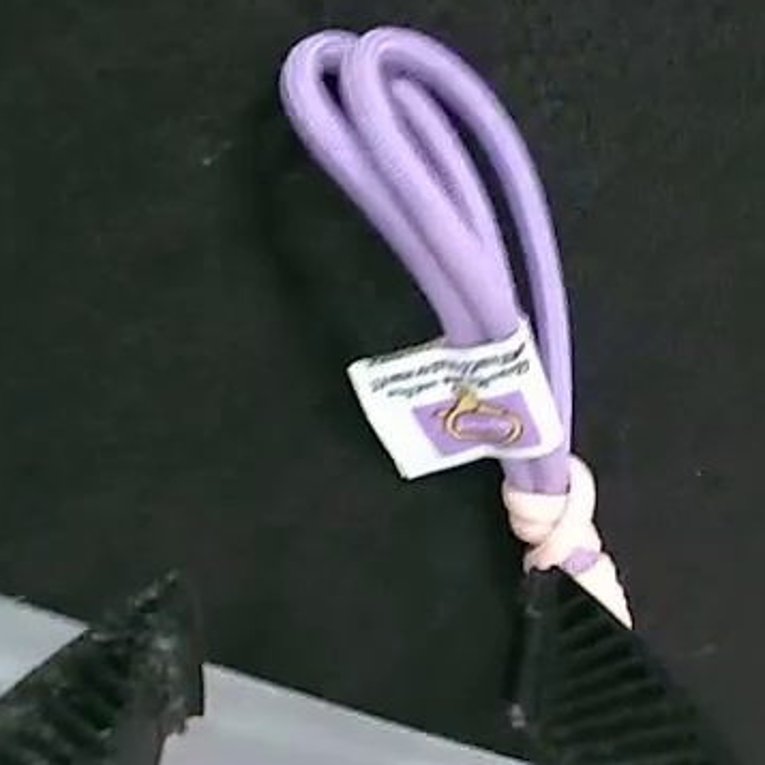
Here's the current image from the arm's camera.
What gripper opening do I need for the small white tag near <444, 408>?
I'd estimate 3.1 cm.
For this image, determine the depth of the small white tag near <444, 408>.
About 17.1 cm from the camera.
